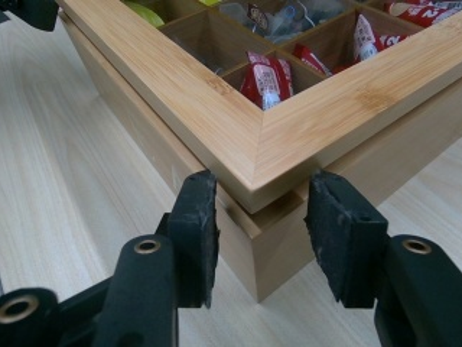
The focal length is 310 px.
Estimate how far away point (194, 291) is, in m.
0.075
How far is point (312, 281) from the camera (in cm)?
16.5
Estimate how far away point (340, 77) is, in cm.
11.3
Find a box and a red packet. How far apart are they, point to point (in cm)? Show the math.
Box: pixel (368, 120), depth ≈ 9.5 cm
Red packet: pixel (266, 88), depth ≈ 14.2 cm
Gap in the image plane ≈ 3.5 cm
Depth gap = 14.2 − 9.5 = 4.7 cm
Total distance = √(gap in the image plane² + depth gap²) = √(3.5² + 4.7²) = 5.9 cm
